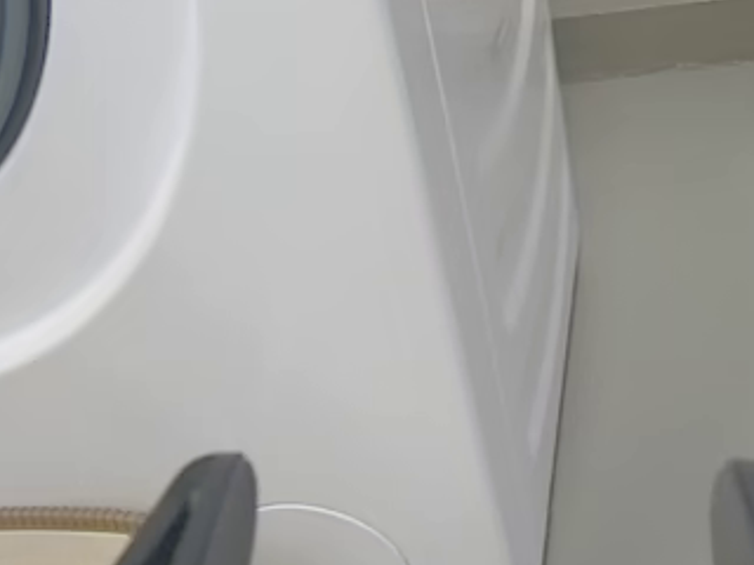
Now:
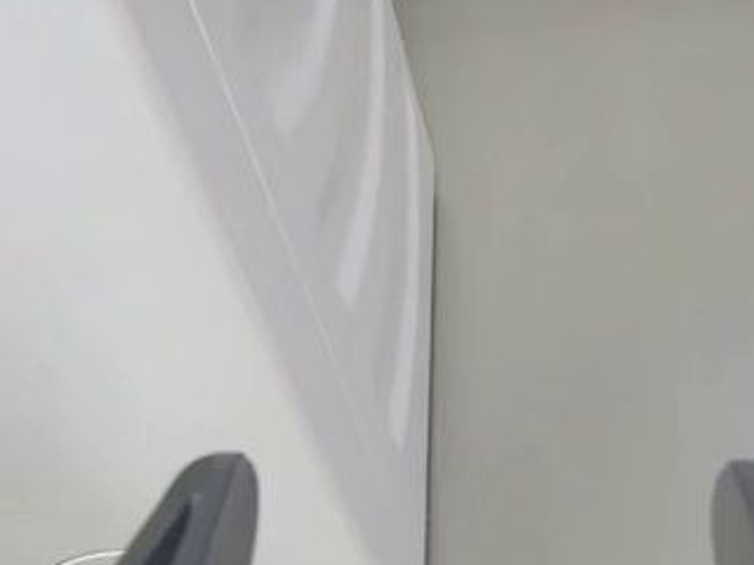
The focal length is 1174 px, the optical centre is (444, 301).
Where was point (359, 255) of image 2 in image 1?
[520, 294]
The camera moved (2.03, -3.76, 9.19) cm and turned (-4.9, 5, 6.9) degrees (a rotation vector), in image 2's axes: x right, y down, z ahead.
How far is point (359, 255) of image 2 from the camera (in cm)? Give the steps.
In image 1: (520, 294)
Lens distortion: small
Corrected for the turn = (520, 294) rotated by (4.9, -5, -6.9) degrees = (410, 191)
Shift in y = 191 - 255 = -64 px
Pixels from centre = 191 - 301 = -110 px
Depth = (focal length * move down - pixels from centre * move ahead) / shift = (1174 * (-3.76) - (-110) * 9.19) / (-64) = (-4414.24 - (-1010.9)) / (-64) = -3403.34 / (-64) = 53.2 cm
